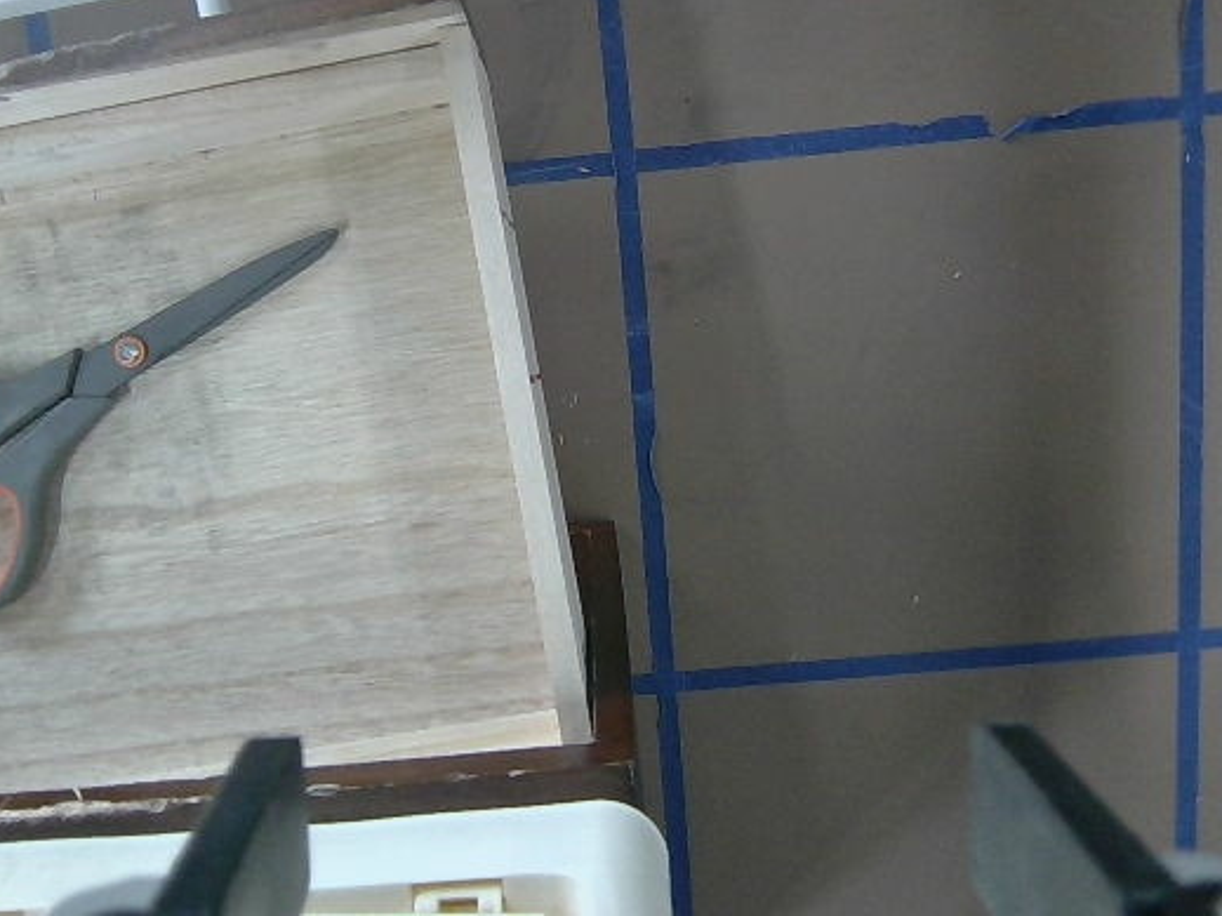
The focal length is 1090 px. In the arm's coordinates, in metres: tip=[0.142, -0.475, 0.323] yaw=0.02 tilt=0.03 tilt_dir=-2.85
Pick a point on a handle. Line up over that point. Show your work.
Handle: at (3, 408)
Going straight down, the gripper lands at: (604, 404)
Error right in the picture ≈ -0.204 m
Error up in the picture ≈ 0.020 m
Picture right, in the arm's axes = (cos(yaw), sin(yaw)) = (cos(0.02), sin(0.02)) = (1.000, 0.020)
Picture up, in the arm's axes = (-sin(yaw), cos(yaw)) = (-0.020, 1.000)
Move = error right × picture right + error up × picture up = -0.204 × (1.000, 0.020) + 0.020 × (-0.020, 1.000) = (-0.204, 0.016) m
Goal = tip + move = (0.142, -0.475) + (-0.204, 0.016) = (-0.062, -0.459) m
Length of the move = √((-0.204)² + 0.016²) = 0.205 m
Lined up already (within 0.02 m)? 0.205 ≥ 0.02, so no
